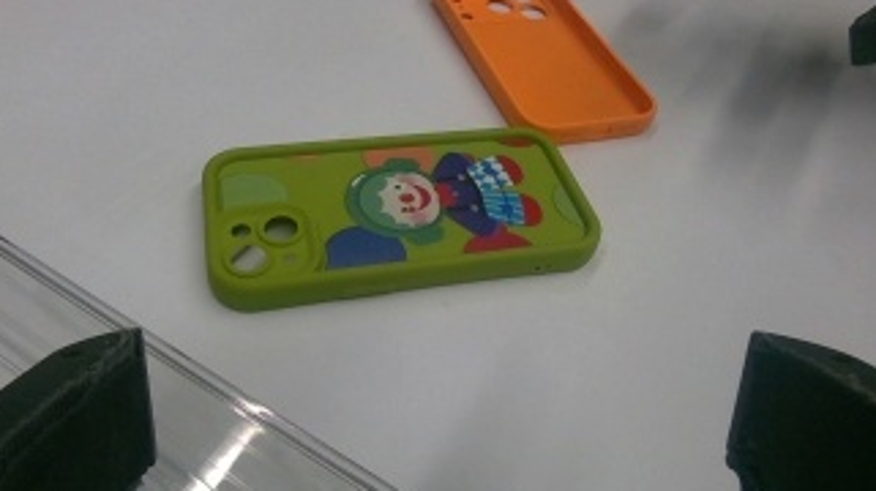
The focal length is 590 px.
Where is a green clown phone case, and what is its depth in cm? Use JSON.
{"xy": [364, 216], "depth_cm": 22.6}
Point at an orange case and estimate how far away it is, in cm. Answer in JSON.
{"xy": [566, 91], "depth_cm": 30.6}
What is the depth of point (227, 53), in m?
0.307
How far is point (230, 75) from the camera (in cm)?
29.5
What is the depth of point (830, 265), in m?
0.246
